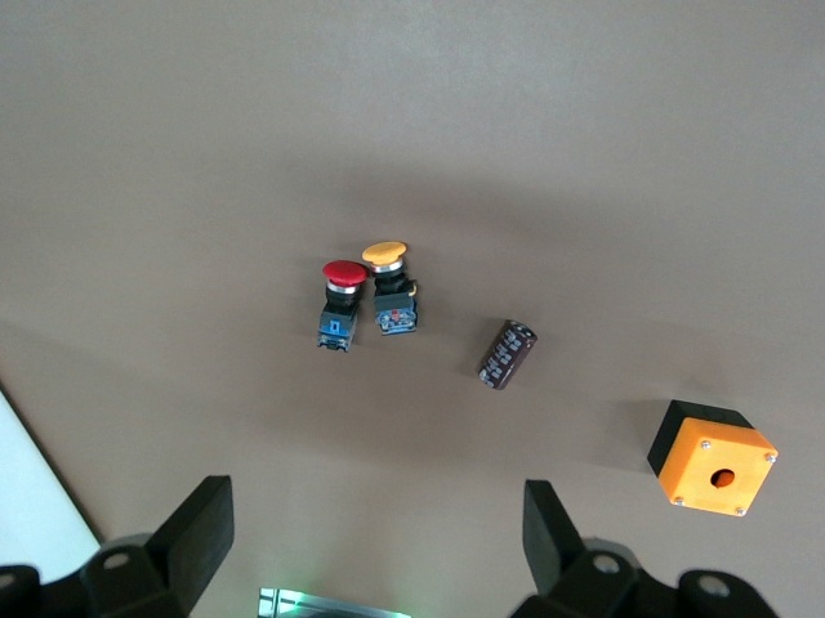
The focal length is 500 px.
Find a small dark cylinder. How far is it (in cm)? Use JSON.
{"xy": [509, 352], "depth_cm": 45.6}
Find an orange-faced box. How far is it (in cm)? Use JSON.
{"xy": [712, 458], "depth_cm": 44.3}
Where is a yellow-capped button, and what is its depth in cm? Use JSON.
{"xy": [388, 287], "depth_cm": 44.1}
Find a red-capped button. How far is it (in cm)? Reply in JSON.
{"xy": [342, 303], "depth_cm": 44.3}
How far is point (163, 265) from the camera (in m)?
0.477
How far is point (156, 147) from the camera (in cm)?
43.5
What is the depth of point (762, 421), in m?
0.495
